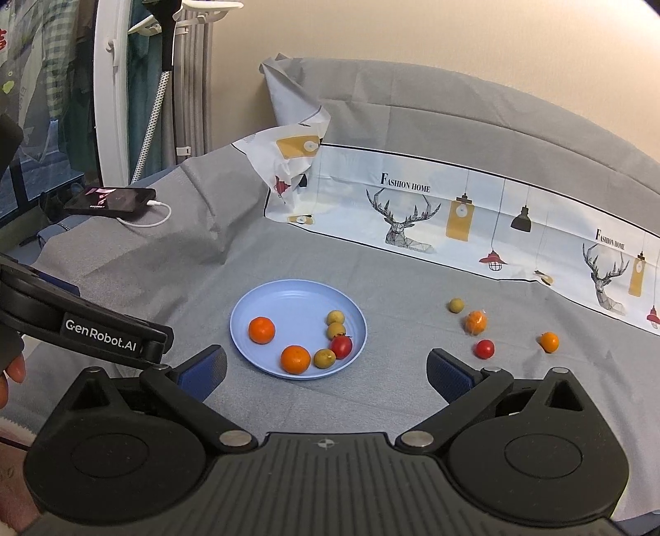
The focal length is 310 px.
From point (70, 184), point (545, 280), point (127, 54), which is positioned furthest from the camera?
point (70, 184)

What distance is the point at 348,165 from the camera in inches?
29.76

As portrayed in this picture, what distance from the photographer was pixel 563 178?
1.897 feet

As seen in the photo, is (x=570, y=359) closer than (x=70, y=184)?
Yes

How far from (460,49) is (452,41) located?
0.03 m

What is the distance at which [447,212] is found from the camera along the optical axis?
0.72m

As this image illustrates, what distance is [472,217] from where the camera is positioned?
706 mm

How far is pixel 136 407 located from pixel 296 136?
2.418ft

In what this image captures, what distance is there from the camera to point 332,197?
804 mm

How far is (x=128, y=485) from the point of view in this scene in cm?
3.6

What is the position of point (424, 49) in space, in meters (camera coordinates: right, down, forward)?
(0.269, -0.635, 0.657)

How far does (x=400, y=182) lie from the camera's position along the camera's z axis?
0.73 m

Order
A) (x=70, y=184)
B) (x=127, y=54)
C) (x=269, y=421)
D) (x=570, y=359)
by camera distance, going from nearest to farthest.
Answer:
(x=269, y=421), (x=570, y=359), (x=127, y=54), (x=70, y=184)

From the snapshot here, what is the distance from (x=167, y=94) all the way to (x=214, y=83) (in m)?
0.30

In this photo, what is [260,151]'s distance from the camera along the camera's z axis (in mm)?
661

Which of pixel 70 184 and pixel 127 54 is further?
pixel 70 184

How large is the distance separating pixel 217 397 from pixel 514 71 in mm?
987

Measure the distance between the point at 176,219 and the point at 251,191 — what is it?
0.688ft

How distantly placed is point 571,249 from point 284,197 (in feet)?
2.52

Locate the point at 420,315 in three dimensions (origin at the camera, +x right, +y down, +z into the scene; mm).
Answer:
(158, 66, 509)

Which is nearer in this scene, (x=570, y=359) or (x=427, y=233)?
(x=570, y=359)

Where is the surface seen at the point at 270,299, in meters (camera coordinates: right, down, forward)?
(-0.092, 0.036, 0.487)

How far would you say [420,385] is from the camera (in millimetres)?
390
